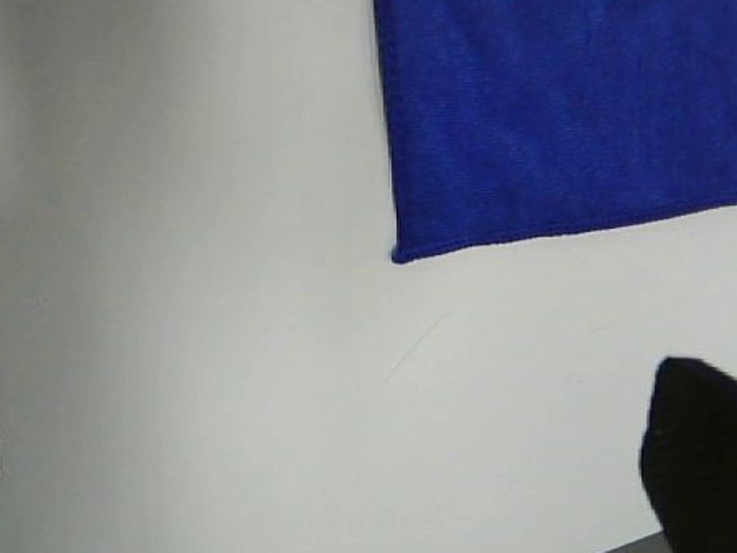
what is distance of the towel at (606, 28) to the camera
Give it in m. about 0.265 metres
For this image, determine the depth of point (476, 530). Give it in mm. about 290 millimetres
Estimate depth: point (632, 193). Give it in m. about 0.286 metres
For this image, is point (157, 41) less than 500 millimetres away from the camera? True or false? true
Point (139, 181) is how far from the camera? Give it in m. about 0.216 metres
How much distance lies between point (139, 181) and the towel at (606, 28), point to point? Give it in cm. about 15.8 centimetres
